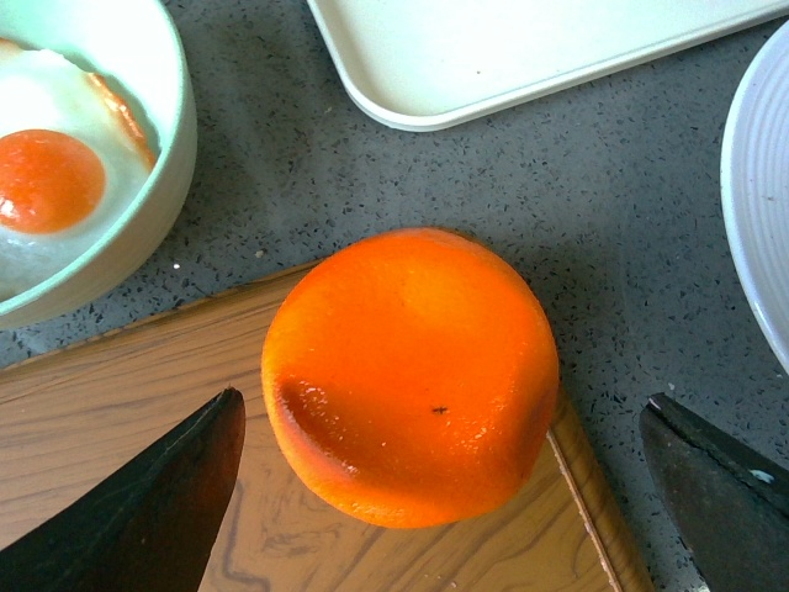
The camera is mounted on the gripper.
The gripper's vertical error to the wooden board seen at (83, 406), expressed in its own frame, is 1.4 in down.
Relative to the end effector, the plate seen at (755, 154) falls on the right.
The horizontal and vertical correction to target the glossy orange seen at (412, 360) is 0.2 in to the left and 0.3 in up.
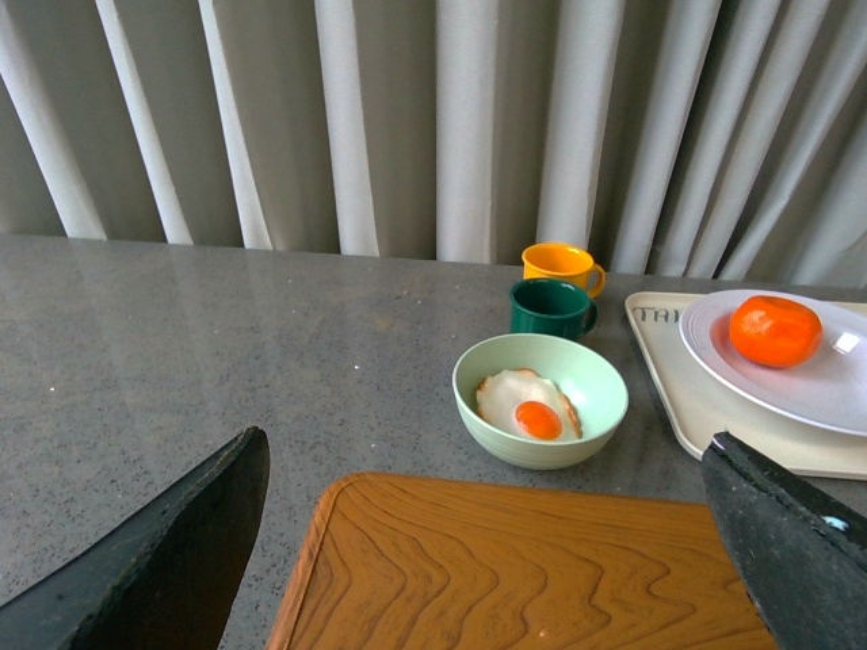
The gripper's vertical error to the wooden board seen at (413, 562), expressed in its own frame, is 8.3 in down.
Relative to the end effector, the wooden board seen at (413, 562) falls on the left.
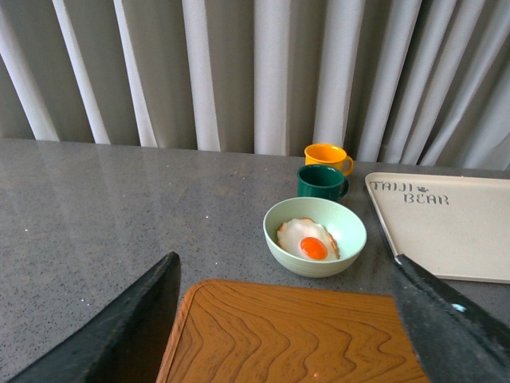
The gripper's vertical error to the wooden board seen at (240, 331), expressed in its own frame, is 8.3 in down.
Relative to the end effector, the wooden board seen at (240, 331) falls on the left.
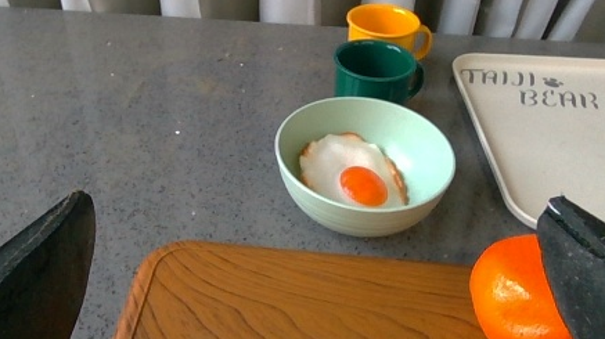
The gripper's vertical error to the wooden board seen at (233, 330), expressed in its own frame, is 8.2 in down.
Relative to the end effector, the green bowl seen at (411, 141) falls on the right.
